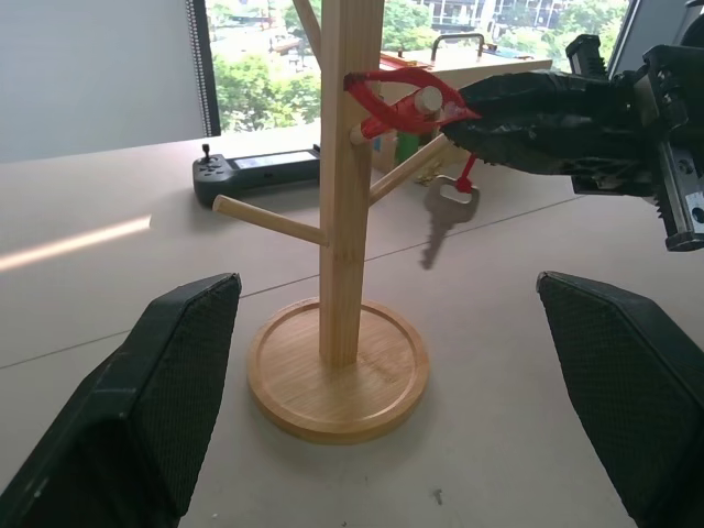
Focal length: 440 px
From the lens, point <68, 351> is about 11.8 inches away.
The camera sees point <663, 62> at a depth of 6.8 inches.
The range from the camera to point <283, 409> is 10.2 inches.
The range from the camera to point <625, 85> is 7.1 inches.
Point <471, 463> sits 9.9 inches from the camera.
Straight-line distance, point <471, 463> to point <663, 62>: 8.6 inches.
